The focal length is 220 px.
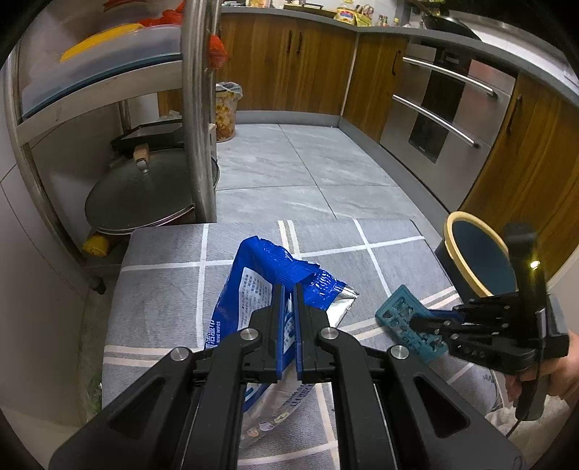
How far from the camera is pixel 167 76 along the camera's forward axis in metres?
0.185

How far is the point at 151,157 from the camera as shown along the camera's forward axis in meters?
0.471

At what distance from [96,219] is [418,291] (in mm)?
572

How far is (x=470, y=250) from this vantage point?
43.4 cm

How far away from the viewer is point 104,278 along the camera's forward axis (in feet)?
1.440

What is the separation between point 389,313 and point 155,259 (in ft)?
1.041

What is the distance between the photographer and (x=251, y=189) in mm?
800

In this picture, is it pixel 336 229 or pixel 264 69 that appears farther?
pixel 264 69

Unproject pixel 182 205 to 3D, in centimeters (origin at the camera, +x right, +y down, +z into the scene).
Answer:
(-18.3, -5.5, 35.8)

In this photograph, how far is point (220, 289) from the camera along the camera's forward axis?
10.18 inches

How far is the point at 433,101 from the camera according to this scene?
637 mm

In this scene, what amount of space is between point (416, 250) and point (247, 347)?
14.36 inches

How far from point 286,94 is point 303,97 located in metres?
0.113

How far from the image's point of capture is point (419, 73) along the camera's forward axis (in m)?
0.645

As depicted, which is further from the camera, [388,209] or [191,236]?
[388,209]

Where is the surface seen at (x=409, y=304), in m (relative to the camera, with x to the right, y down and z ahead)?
(0.140, 0.078, 0.220)

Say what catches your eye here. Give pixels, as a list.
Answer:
- blue wipes packet (253, 289)

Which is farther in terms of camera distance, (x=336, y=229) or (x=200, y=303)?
(x=336, y=229)
